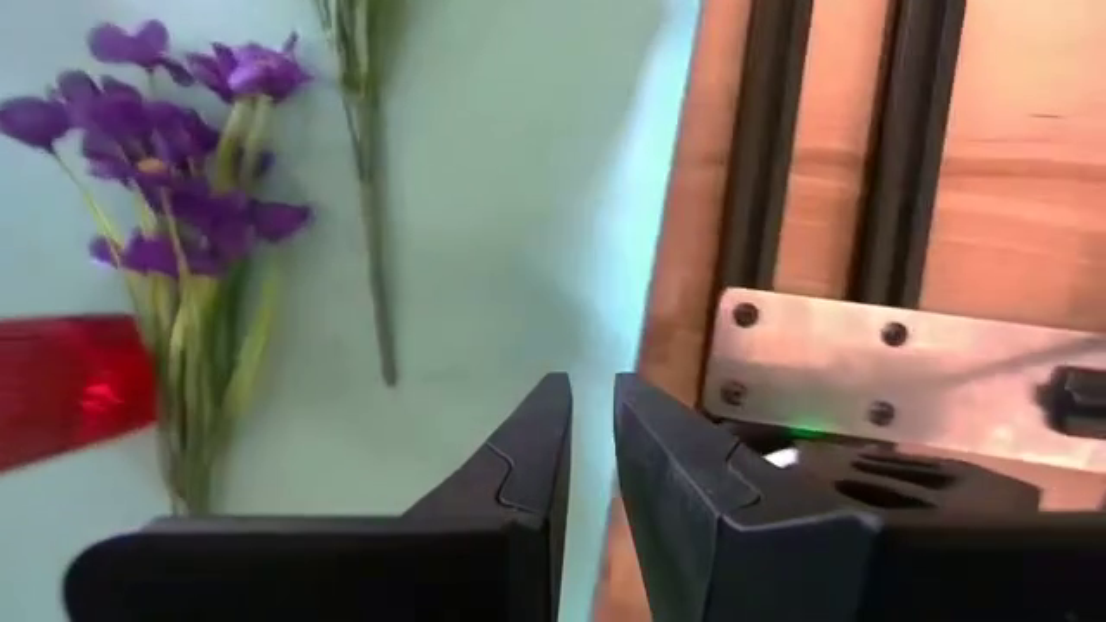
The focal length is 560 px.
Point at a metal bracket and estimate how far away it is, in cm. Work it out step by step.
Position in the image: (864, 374)
Edges: (708, 355), (1037, 396)
Size in pixels = sqrt((1037 - 708)**2 + (396 - 355)**2) = 332 px
Actual size ~ 12.3 cm
Depth = focal length * actual size / size in pixels = 560 * 12.3 / 332 = 20.7 cm
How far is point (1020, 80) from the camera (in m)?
0.22
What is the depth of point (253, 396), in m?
0.27
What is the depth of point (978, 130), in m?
0.23
